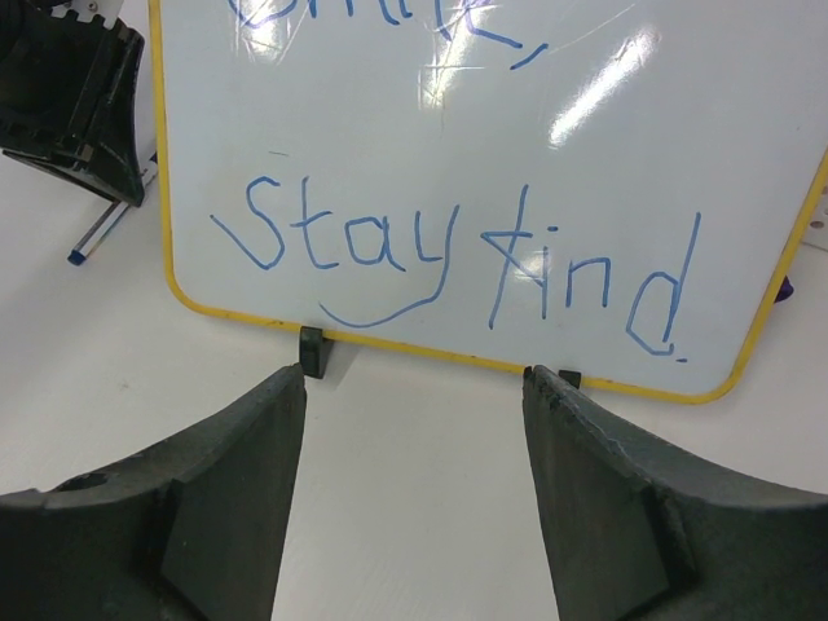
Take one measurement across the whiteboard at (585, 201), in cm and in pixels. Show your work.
Physical size ~ 34.9 cm
Opposite edges: (163, 201), (815, 201)
Apparent size = 815 - 163 = 652 px
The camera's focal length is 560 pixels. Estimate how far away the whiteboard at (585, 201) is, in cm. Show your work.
Depth = focal length * physical size / apparent size = 560 * 34.9 / 652 = 30.0 cm
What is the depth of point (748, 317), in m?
0.30
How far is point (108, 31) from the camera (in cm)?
32.9
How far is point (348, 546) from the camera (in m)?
0.31
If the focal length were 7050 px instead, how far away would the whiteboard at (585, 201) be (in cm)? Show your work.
Depth = focal length * physical size / apparent size = 7050 * 34.9 / 652 = 377.4 cm
